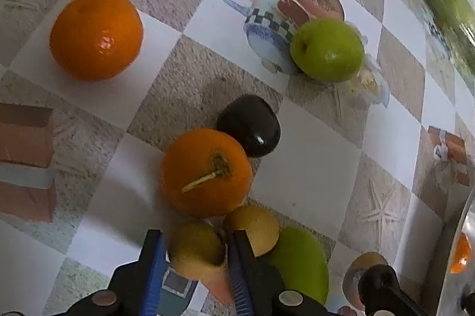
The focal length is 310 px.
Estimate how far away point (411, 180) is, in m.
0.196
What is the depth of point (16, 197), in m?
0.117
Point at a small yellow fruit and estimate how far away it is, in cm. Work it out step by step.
Location: (196, 249)
Edge pixels: (196, 221), (196, 281)
Span in pixels = 281 − 221 = 60 px
Real span ≈ 2.5 cm
Distance from the camera = focal length × real span / span in pixels = 310 × 2.5 / 60 = 12.9 cm
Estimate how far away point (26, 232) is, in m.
0.117
